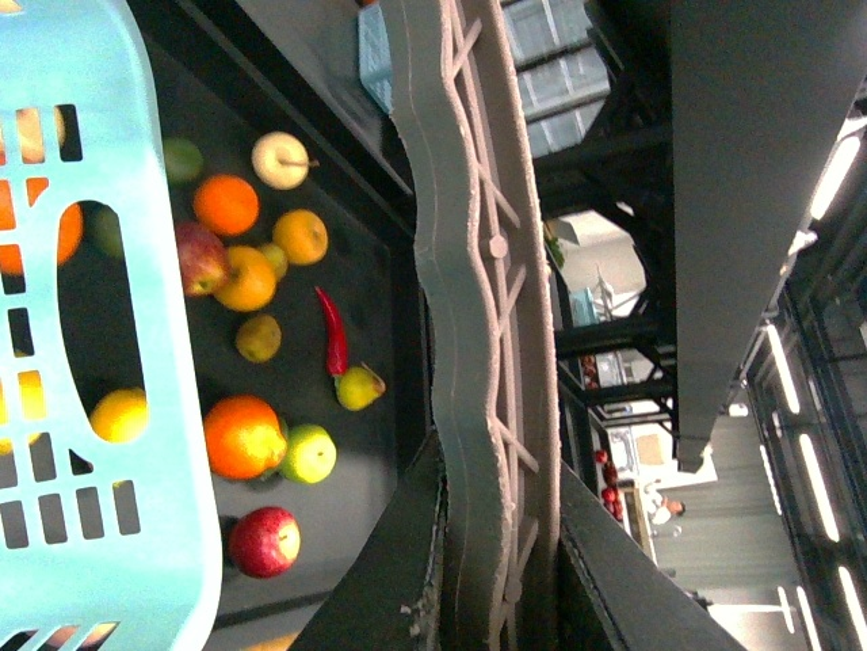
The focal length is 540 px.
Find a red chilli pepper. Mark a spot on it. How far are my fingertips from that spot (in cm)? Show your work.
Where the fingertips would meet: at (480, 445), depth ≈ 10.2 cm
Red chilli pepper: at (339, 351), depth ≈ 88.8 cm
Ahead = object depth − fingertip depth = 88.8 − 10.2 = 78.6 cm
Right of the fingertips ≈ -16.3 cm
Down from the fingertips ≈ 1.2 cm
Distance = √(ahead² + right² + down²) = √(78.6² + (-16.3)² + 1.2²) = 80.3 cm
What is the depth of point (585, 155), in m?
1.018
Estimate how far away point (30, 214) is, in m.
0.232
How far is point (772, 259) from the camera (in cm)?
49.5
